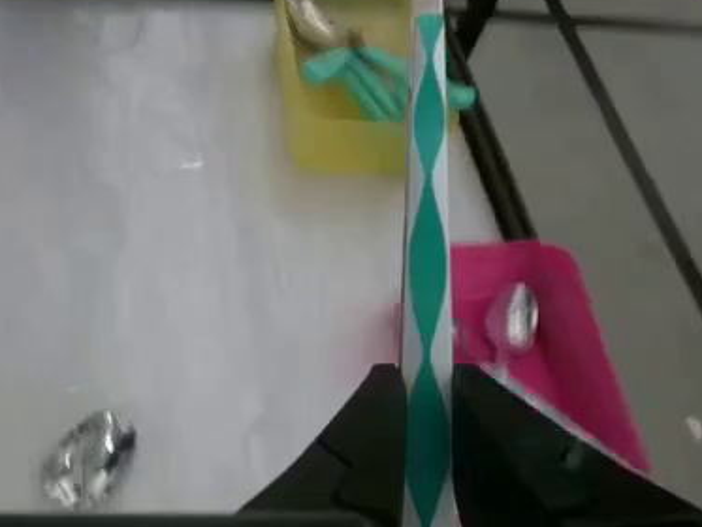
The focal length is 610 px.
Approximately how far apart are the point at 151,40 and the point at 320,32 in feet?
0.48

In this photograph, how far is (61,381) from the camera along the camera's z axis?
37.4cm

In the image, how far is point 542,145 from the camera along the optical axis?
1.85m

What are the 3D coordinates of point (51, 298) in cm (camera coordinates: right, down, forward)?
(-19.6, 2.3, 39.8)

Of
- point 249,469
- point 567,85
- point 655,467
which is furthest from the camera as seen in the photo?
point 567,85

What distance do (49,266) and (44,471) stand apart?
13.6cm

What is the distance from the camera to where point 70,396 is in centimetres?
37.1

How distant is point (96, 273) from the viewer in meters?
0.41

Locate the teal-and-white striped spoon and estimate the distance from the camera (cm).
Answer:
[428,224], 9.9 cm

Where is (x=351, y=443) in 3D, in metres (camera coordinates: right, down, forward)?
(0.000, 0.022, 0.073)

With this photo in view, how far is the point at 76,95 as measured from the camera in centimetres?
48.4

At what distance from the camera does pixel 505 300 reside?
0.45 metres

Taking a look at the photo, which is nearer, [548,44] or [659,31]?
[548,44]

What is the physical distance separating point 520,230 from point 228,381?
26.7 centimetres

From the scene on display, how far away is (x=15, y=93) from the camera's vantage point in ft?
1.55

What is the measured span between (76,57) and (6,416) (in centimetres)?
29.7

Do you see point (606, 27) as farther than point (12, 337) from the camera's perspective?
Yes

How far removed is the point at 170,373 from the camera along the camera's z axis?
0.39m
